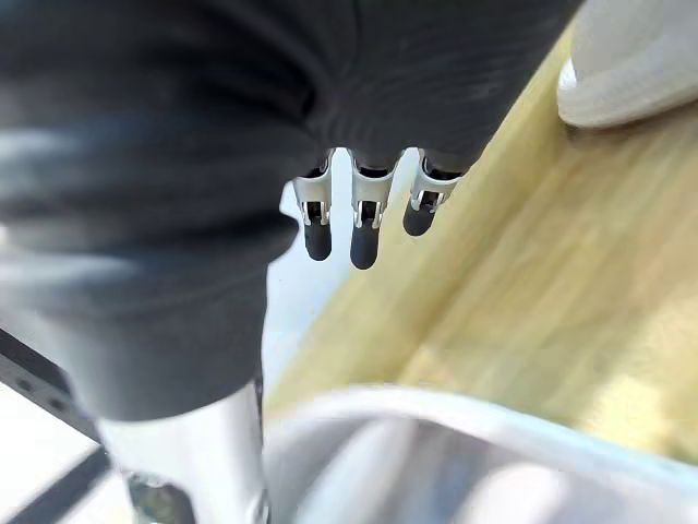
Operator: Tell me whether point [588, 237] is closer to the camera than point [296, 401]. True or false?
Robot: True
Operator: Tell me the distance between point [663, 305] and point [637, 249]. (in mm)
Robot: 22 millimetres
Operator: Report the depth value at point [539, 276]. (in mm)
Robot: 134 millimetres
